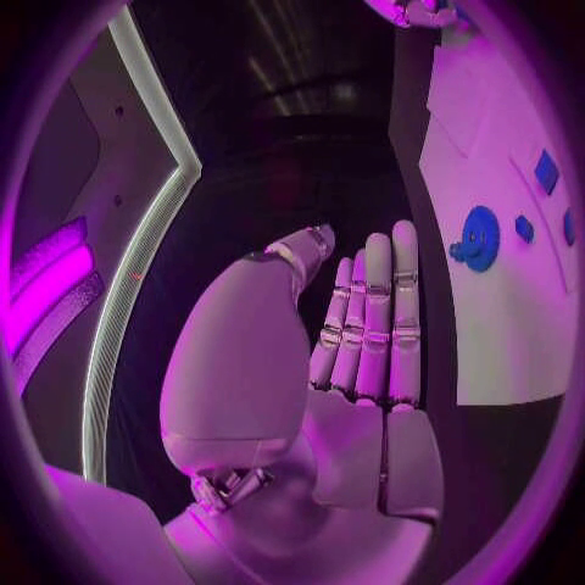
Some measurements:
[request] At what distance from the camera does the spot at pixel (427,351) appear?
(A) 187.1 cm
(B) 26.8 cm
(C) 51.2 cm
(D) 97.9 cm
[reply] B
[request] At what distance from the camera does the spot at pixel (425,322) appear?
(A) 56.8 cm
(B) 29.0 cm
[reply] B
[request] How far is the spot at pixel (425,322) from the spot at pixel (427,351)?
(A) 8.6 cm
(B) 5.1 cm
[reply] B
